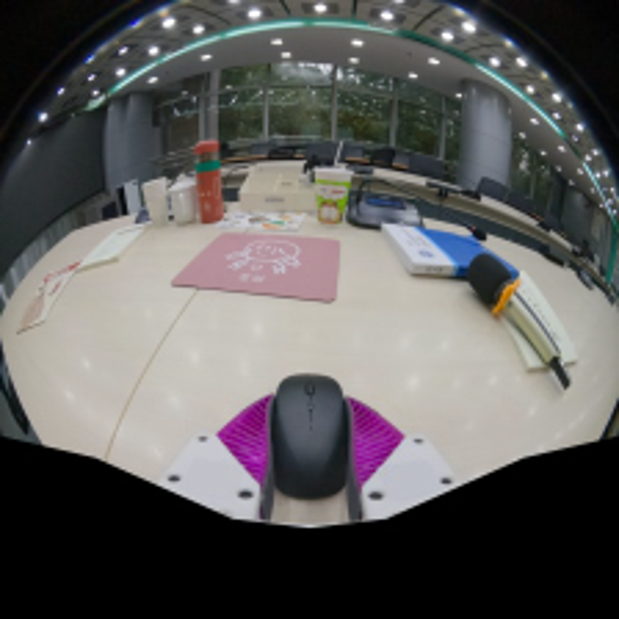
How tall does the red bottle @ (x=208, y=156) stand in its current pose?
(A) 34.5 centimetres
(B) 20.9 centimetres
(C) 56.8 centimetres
B
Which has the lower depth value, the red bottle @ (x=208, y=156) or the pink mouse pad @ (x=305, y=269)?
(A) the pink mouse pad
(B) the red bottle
A
